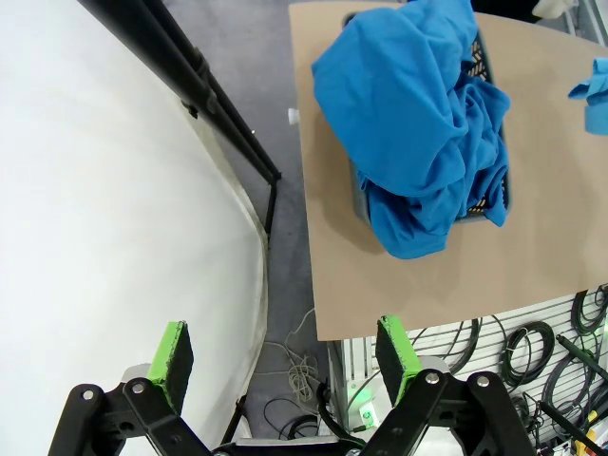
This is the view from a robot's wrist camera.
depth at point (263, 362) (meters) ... 1.44
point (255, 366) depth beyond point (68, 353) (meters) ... 1.15
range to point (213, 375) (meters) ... 0.84
